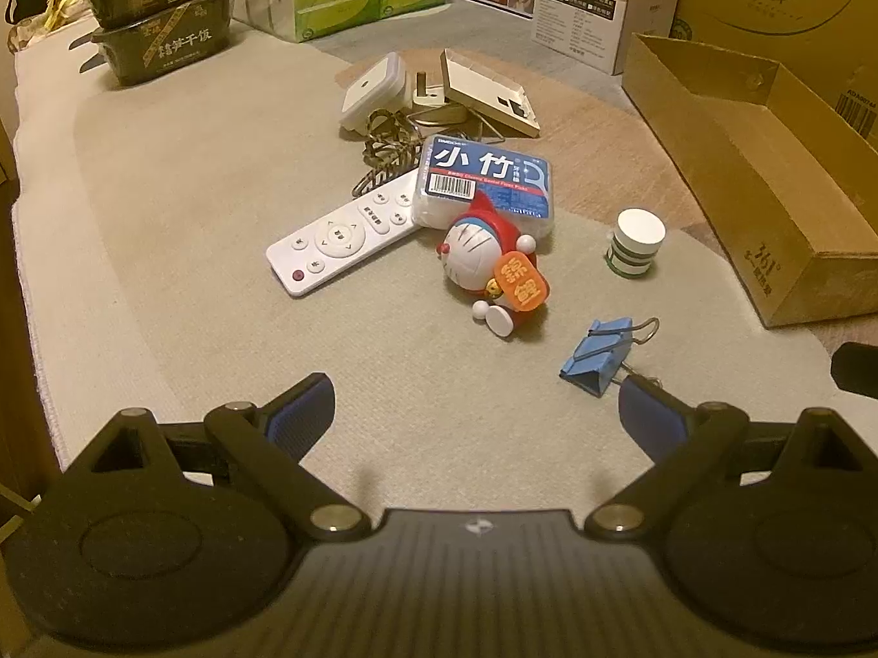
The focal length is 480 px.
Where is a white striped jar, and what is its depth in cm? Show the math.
Pixel: (635, 242)
Edges: (622, 277), (647, 210)
Apparent span = √((647 − 622)² + (277 − 210)²) = 72 px
Actual span ≈ 4.4 cm
Depth = focal length × actual span ÷ apparent span = 480 × 4.4 ÷ 72 = 29.3 cm
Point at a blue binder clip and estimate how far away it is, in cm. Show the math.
Pixel: (598, 355)
Edges: (575, 386), (631, 319)
Apparent span = √((631 − 575)² + (386 − 319)²) = 87 px
Actual span ≈ 4.5 cm
Depth = focal length × actual span ÷ apparent span = 480 × 4.5 ÷ 87 = 24.8 cm
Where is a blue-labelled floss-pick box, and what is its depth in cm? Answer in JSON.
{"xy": [485, 186], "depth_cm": 28.3}
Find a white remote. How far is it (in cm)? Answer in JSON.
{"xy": [339, 238], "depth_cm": 27.9}
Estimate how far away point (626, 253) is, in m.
0.281
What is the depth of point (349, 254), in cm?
27.4
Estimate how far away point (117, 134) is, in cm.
38.0
